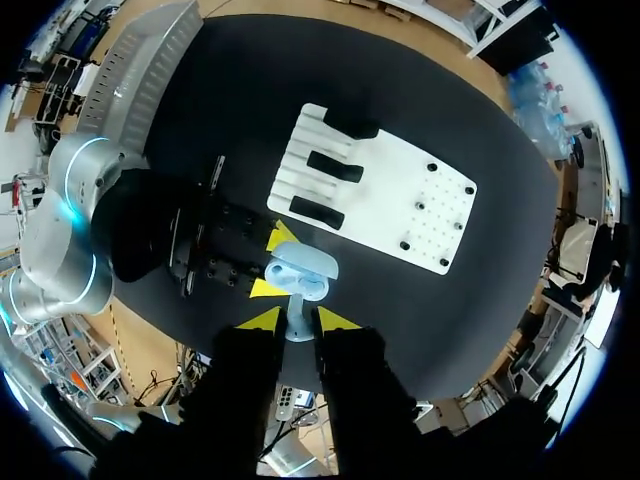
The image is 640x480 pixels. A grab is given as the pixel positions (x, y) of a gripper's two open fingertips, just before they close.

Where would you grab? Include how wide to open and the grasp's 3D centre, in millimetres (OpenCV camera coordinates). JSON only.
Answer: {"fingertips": [[327, 183], [339, 153]], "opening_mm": 42, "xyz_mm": [33, -82, 256]}

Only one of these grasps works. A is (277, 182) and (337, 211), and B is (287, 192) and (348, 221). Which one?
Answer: B

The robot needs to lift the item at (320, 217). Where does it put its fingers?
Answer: [[310, 225], [322, 195]]

